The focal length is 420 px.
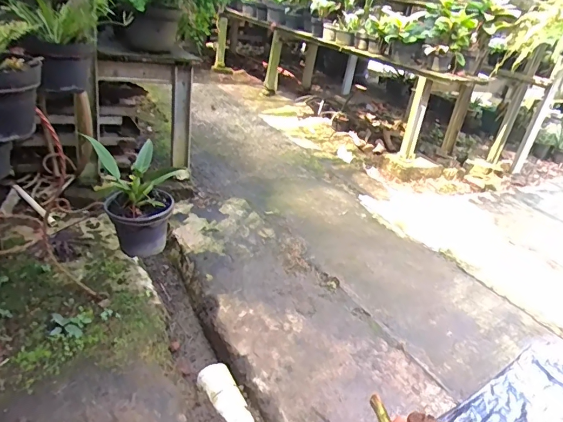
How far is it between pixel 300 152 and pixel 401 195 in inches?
26.66

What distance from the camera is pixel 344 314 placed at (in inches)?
50.66

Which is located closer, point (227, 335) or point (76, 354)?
point (76, 354)

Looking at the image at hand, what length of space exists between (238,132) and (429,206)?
1316mm

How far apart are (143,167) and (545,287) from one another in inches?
60.09

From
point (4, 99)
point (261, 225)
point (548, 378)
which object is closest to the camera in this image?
point (4, 99)

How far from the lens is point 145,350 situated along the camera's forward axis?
1084 millimetres

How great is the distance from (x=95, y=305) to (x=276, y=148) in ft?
5.19

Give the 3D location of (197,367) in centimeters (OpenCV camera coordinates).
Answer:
(-23.4, 43.6, 116.5)

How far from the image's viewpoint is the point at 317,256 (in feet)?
5.06

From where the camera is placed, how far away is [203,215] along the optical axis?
1710 mm

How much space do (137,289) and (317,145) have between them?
1.82 meters

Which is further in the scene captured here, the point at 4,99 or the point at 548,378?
the point at 548,378

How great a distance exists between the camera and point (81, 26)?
100.3 centimetres

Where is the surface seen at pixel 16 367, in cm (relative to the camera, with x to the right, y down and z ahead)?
(-61.3, 36.2, 96.9)

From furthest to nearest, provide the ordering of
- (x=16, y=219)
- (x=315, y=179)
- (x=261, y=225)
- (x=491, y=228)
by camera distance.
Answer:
(x=315, y=179), (x=491, y=228), (x=261, y=225), (x=16, y=219)

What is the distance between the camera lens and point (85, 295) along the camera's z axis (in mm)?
1199

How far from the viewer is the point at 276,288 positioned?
1.37 meters

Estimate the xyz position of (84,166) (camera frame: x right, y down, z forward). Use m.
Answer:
(-0.744, -0.167, 1.577)

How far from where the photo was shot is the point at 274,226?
1.70 metres

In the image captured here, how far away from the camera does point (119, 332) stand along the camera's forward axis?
1.09 metres

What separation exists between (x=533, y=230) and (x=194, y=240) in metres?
1.52

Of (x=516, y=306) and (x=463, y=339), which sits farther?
(x=516, y=306)
